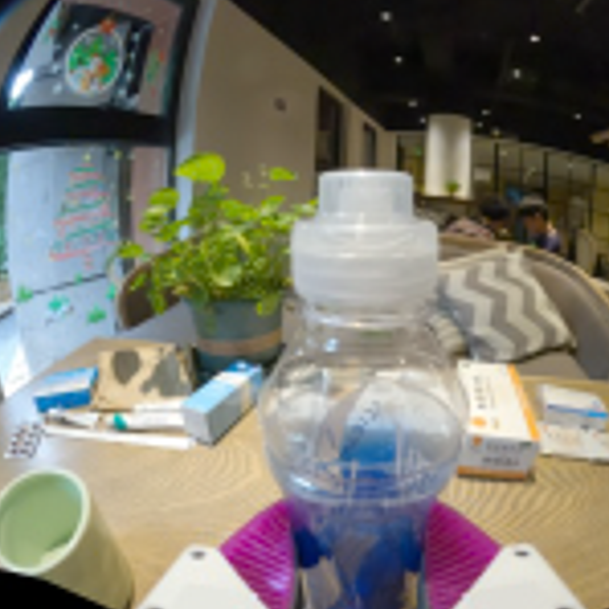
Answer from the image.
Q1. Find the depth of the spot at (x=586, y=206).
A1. Roughly 452.9cm from the viewpoint.

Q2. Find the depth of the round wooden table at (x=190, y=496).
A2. Roughly 27.4cm from the viewpoint.

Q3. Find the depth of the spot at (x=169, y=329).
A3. Roughly 112.2cm from the viewpoint.

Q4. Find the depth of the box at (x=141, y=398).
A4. Roughly 41.9cm from the viewpoint.

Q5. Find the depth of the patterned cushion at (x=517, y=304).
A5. Roughly 102.7cm from the viewpoint.

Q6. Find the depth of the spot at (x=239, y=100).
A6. Roughly 200.8cm from the viewpoint.

